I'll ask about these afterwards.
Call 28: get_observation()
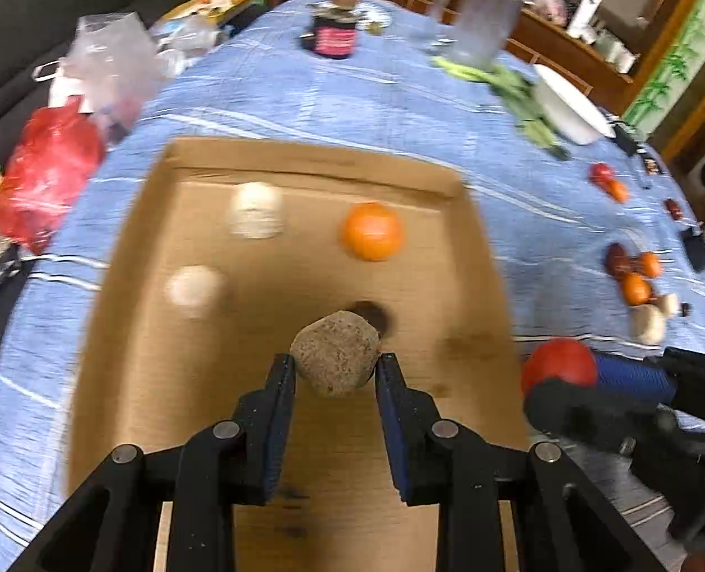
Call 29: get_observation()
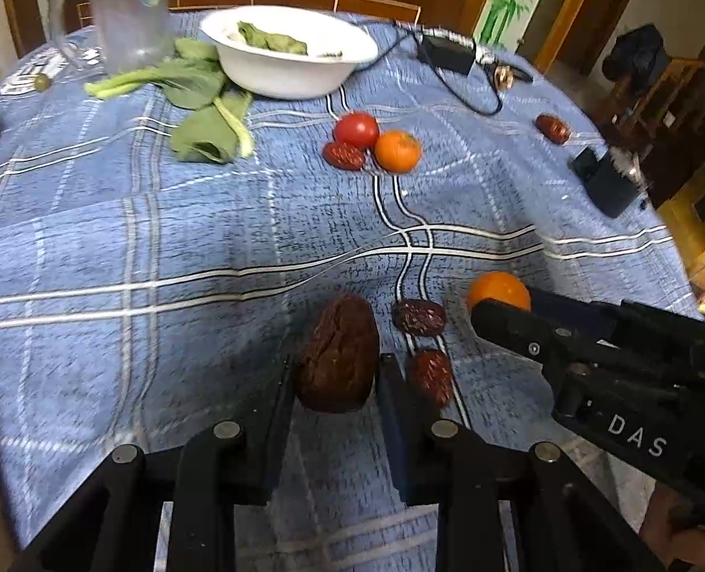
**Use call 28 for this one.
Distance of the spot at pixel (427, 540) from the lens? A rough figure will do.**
6 inches

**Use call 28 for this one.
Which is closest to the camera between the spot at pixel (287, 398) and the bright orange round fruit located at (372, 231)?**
the spot at pixel (287, 398)

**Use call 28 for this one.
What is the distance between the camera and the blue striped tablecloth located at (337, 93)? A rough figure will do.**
12 inches

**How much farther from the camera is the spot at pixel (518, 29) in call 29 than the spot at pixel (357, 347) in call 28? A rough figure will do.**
24 inches

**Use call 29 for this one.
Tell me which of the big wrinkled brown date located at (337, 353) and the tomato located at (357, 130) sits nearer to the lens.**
the big wrinkled brown date

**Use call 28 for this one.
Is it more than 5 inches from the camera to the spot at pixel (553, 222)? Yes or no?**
yes

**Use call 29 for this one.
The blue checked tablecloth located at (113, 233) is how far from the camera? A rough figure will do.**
7 inches

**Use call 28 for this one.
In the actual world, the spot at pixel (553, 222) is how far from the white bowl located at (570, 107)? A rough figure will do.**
7 inches

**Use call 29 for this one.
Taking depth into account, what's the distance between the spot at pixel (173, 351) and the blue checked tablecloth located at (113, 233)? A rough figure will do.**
3 inches

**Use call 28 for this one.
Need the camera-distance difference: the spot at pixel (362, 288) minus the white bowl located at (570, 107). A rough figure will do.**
-5 inches

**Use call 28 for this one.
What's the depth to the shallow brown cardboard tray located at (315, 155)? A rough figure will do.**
8 inches

